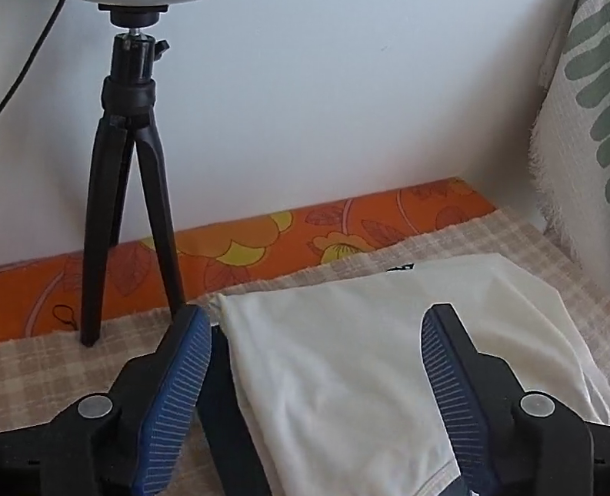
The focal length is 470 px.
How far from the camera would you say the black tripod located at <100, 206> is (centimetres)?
roughly 26.3 cm

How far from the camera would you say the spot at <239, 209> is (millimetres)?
roughly 449 mm

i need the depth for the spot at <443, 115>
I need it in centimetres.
roughly 53.2 cm

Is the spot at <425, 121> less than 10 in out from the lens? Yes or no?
no

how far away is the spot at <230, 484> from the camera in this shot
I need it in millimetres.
roughly 223 mm

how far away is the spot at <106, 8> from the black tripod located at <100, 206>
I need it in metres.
roughly 0.115 m

